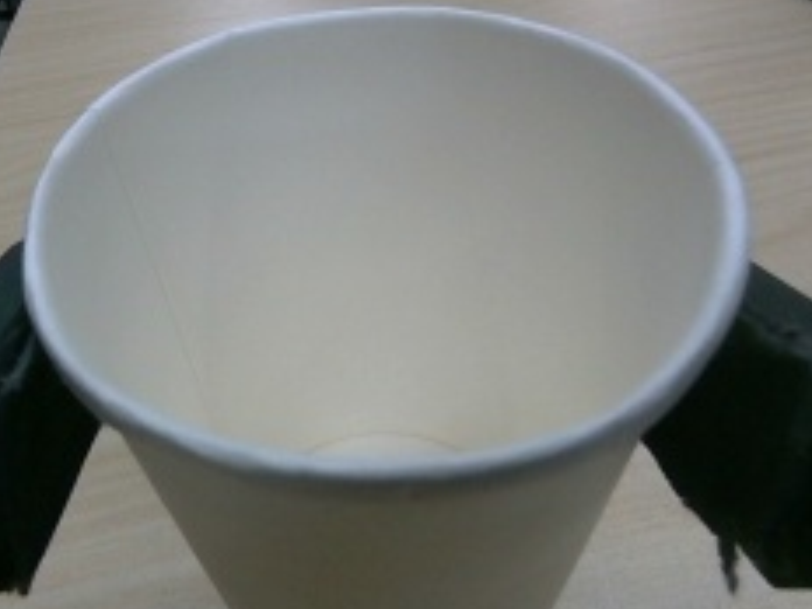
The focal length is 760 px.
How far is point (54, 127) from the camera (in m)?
0.31
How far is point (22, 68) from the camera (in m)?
0.36
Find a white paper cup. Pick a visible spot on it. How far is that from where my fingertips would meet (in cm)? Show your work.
Where the fingertips would meet: pixel (365, 264), depth ≈ 11.4 cm
White paper cup: pixel (386, 264), depth ≈ 11.0 cm
Ahead = object depth − fingertip depth = 11.0 − 11.4 = -0.4 cm
Right of the fingertips ≈ 0.3 cm
Down from the fingertips ≈ 0.0 cm
Straight-line distance = √(ahead² + right² + down²) = √((-0.4)² + 0.3² + 0.0²) = 0.5 cm
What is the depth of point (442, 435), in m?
0.13
